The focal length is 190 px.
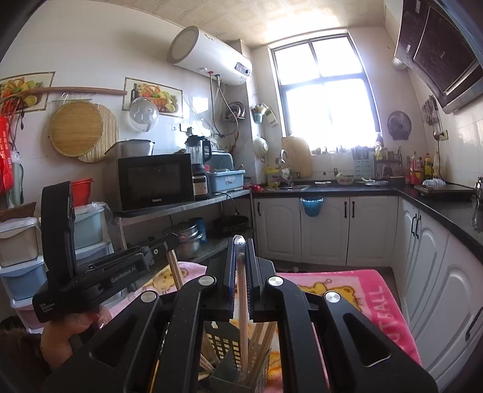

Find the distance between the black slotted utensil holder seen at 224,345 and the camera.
Seen from the camera, the black slotted utensil holder seen at 224,345 lies at a depth of 0.7ft.
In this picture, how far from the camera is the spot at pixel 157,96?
The spot at pixel 157,96 appears at a camera distance of 4.1ft.
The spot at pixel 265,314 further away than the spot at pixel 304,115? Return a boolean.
false
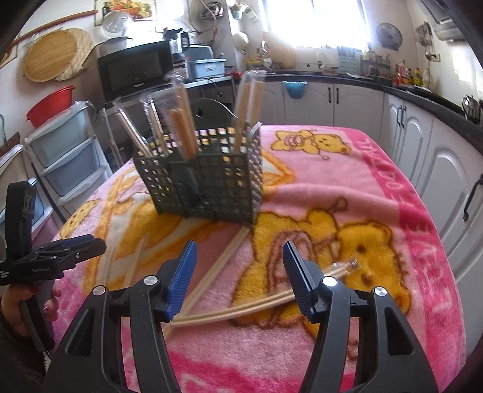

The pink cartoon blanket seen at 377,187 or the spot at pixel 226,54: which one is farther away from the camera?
As for the pink cartoon blanket seen at 377,187 and the spot at pixel 226,54, the farther away is the spot at pixel 226,54.
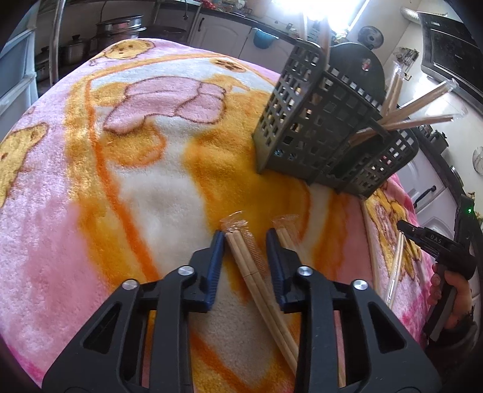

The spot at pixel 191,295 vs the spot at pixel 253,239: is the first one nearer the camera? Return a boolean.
true
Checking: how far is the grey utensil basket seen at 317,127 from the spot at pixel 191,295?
From the grey utensil basket seen at 317,127 to the spot at pixel 191,295 it is 0.5ft.
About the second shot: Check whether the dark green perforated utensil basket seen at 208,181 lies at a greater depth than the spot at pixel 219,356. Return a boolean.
true
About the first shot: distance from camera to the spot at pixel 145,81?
The z-distance from the camera to the spot at pixel 145,81 is 3.7ft.
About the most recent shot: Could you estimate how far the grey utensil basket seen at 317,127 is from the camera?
Along the camera's viewing axis, the grey utensil basket seen at 317,127 is 0.4ft out.
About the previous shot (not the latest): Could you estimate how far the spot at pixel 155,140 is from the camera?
The picture puts the spot at pixel 155,140 at a depth of 0.9ft.
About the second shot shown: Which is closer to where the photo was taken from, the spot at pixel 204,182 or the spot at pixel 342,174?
Depth-wise, of the spot at pixel 204,182 and the spot at pixel 342,174, the nearer is the spot at pixel 204,182.
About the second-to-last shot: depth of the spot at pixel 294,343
The camera sees the spot at pixel 294,343 at a depth of 0.4ft.
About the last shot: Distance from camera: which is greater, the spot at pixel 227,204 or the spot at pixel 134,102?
Between the spot at pixel 227,204 and the spot at pixel 134,102, the one lying at greater depth is the spot at pixel 134,102.
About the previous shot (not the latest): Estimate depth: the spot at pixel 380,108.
The spot at pixel 380,108 lies at roughly 3.2ft from the camera.
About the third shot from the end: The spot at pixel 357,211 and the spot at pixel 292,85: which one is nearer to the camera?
Between the spot at pixel 357,211 and the spot at pixel 292,85, the one more in the foreground is the spot at pixel 357,211.
